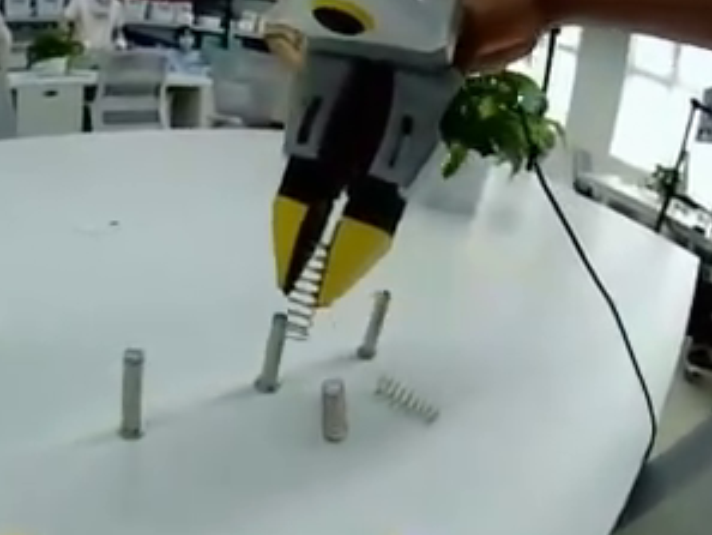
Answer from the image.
- the spot at (104, 457) z-depth: 24.8 centimeters
- the spot at (360, 409) distance to camera: 35.6 centimeters
- the spot at (44, 159) depth (from camera): 77.9 centimeters
- depth to the spot at (379, 500): 28.0 centimeters
- the spot at (248, 488) distance from lens: 26.1 centimeters
- the spot at (80, 113) vs the spot at (238, 291) depth delta: 207.9 centimeters
